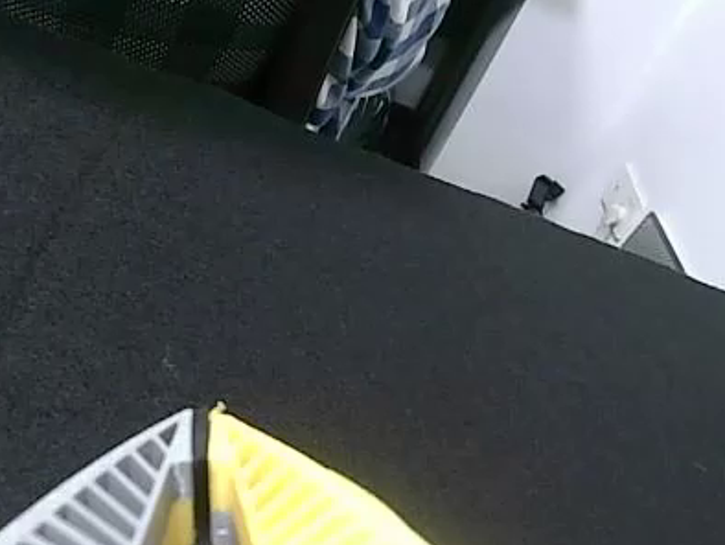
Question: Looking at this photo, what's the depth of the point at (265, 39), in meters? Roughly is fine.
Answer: 0.60 meters

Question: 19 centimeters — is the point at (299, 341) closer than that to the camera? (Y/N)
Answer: N

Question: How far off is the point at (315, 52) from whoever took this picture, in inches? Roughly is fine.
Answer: 23 inches

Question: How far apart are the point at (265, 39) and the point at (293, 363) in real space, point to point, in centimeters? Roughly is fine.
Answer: 35 centimeters

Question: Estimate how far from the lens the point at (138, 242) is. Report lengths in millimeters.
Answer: 320 millimeters

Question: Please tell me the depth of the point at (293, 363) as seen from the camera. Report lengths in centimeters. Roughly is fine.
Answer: 31 centimeters

